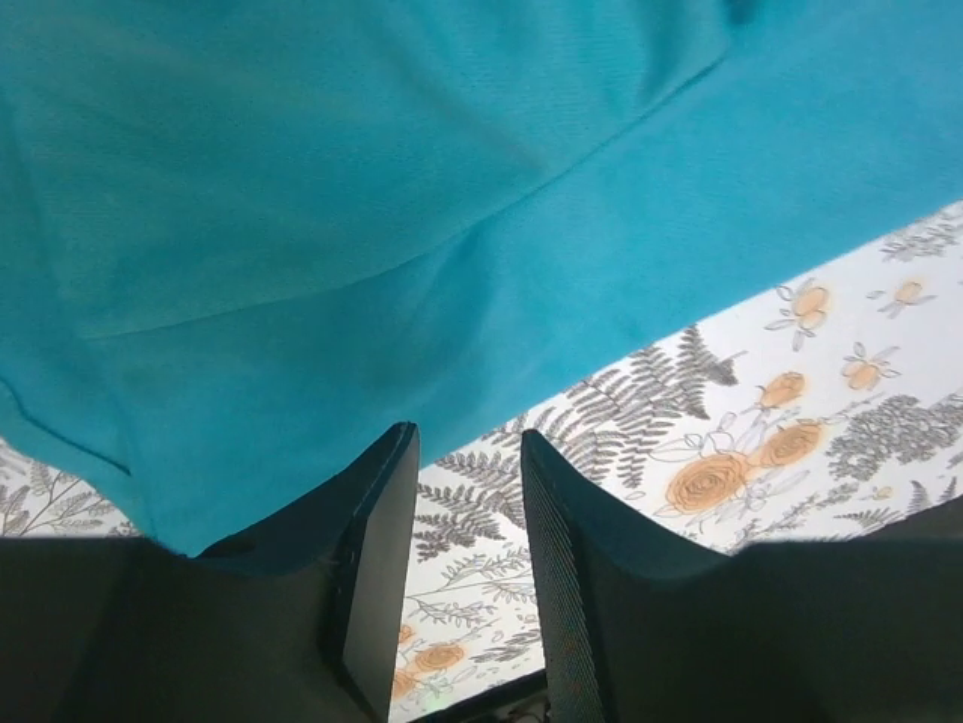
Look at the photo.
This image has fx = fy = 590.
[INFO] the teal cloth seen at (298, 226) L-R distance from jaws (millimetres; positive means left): +41
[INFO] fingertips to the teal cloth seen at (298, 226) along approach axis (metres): 0.037
